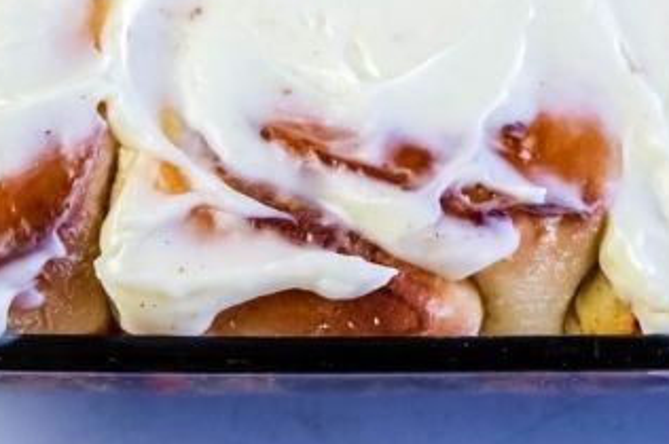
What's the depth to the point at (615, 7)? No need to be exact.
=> 54 cm.
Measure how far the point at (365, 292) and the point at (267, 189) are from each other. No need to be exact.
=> 2 cm.
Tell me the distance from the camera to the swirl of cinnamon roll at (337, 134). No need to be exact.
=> 53 cm.
